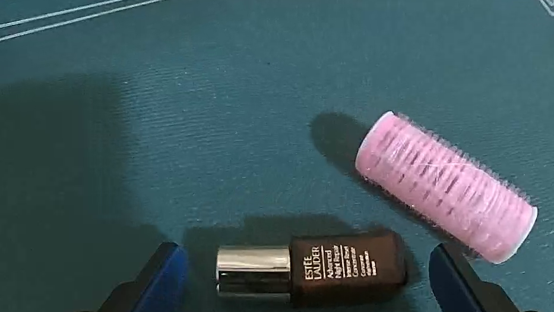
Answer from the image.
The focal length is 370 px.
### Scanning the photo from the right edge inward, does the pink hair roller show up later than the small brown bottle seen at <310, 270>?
no

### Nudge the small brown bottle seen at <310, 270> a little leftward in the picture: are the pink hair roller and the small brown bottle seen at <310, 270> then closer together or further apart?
further apart

